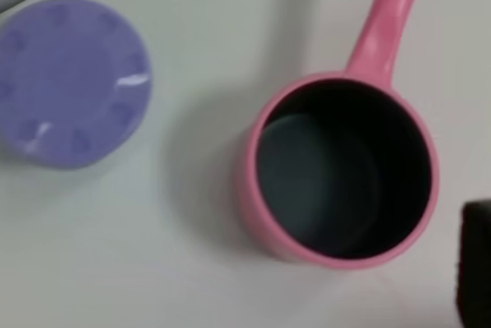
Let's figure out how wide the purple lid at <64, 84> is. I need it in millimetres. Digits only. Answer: 75
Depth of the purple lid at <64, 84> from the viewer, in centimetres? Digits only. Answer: 33.3
